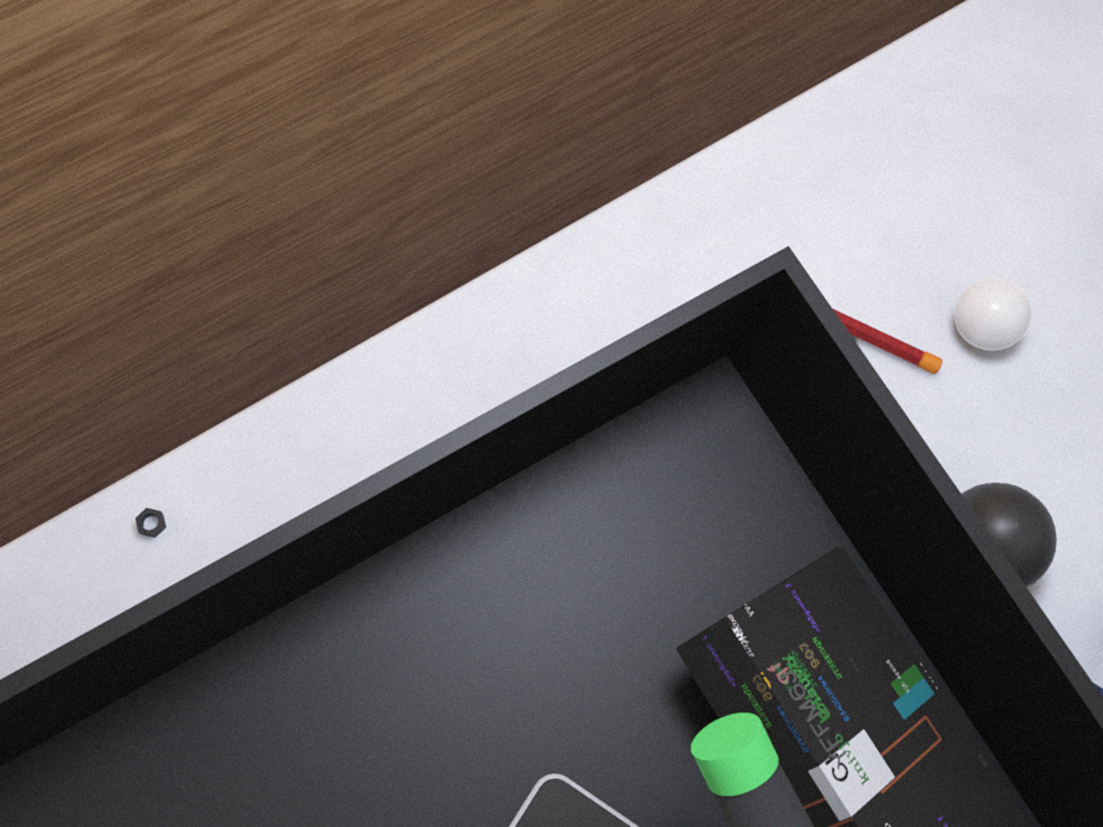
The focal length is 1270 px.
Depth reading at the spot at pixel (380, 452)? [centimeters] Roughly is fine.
Roughly 66 centimetres.
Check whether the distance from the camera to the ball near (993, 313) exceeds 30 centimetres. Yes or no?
Yes.
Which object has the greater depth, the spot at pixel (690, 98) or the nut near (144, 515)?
Farther: the spot at pixel (690, 98)
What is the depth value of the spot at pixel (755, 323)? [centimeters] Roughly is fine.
It's roughly 64 centimetres from the lens.
